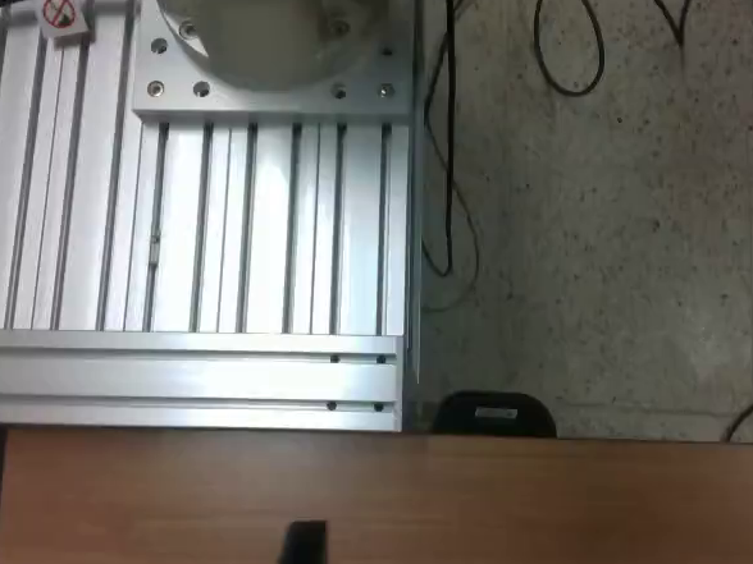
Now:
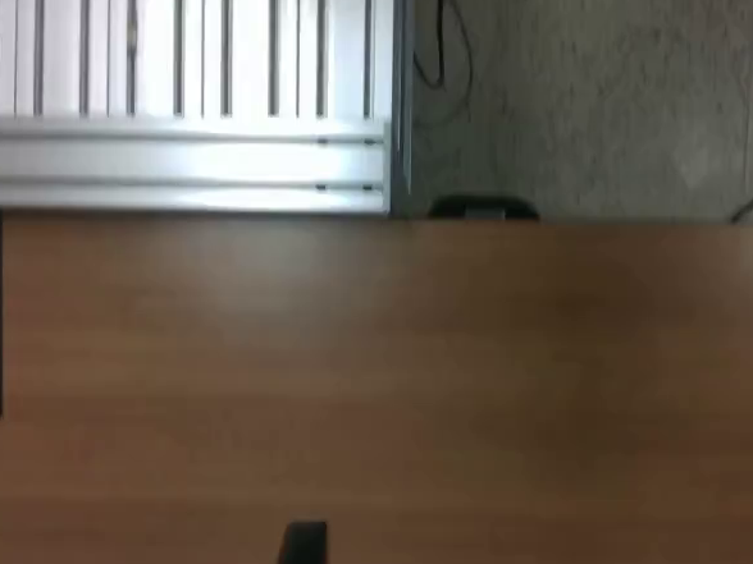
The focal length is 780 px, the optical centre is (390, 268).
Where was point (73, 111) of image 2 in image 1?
[89, 326]
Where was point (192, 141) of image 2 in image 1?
[205, 356]
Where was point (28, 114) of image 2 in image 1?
[44, 328]
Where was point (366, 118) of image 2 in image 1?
[379, 335]
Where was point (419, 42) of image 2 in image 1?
[427, 231]
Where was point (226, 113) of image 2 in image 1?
[240, 329]
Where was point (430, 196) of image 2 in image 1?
[439, 383]
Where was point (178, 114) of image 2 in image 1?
[193, 330]
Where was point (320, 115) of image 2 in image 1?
[333, 332]
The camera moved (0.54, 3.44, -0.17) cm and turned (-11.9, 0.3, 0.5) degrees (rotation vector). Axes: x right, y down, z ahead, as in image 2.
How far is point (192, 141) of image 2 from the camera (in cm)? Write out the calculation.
In image 1: (205, 356)
Lens distortion: small
With the camera's turn undone = (205, 356) rotated by (11.9, -0.3, -0.5) degrees = (201, 195)
Disparity in y = 195 − 141 = 54 px
Pixels from centre = 195 − 268 = -73 px
Depth = (focal length × move down − pixels from centre × move ahead) ÷ disparity = (780 × 3.44 − (-73) × (-0.17)) ÷ 54 = (2683.2 − 12.41) ÷ 54 = 2670.79 ÷ 54 = 49.5 cm
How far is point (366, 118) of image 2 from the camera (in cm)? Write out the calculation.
In image 1: (379, 335)
Lens distortion: small
With the camera's turn undone = (379, 335) rotated by (11.9, -0.3, -0.5) degrees = (375, 172)
Disparity in y = 172 − 118 = 54 px
Pixels from centre = 172 − 268 = -96 px
Depth = (focal length × move down − pixels from centre × move ahead) ÷ disparity = (780 × 3.44 − (-96) × (-0.17)) ÷ 54 = (2683.2 − 16.32) ÷ 54 = 2666.88 ÷ 54 = 49.4 cm
